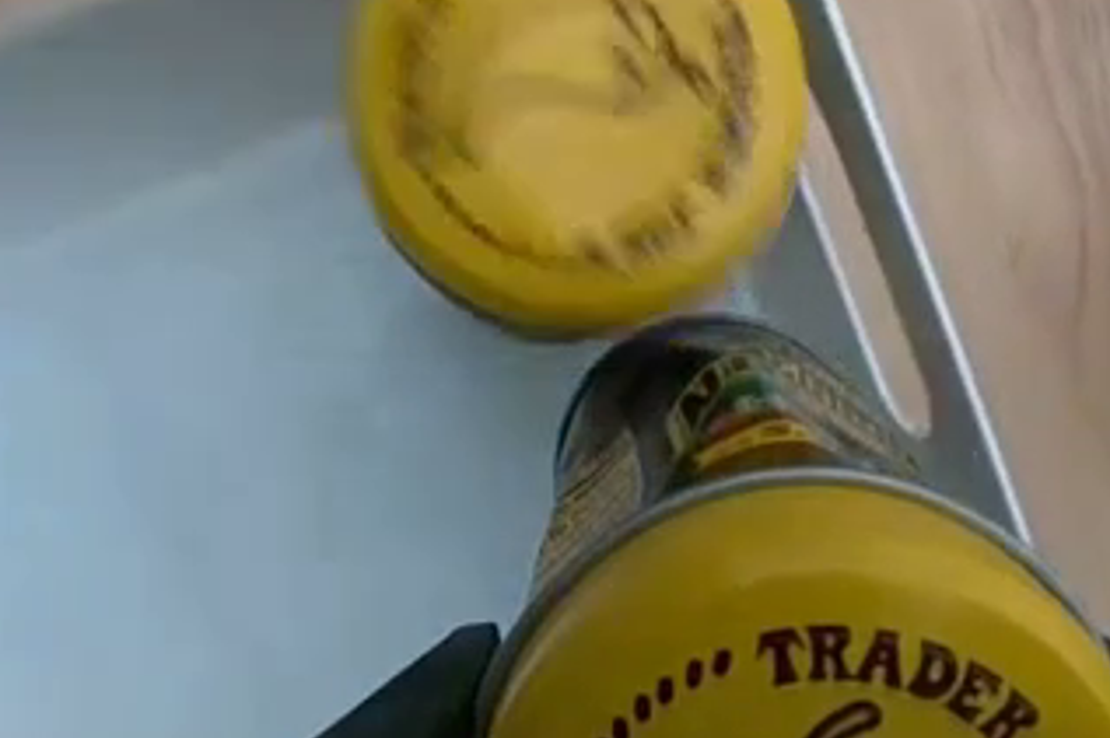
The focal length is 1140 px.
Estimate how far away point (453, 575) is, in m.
0.23
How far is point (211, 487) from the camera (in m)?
0.22
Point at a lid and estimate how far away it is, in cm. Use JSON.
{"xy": [579, 92], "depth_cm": 11.5}
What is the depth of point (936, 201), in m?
0.24
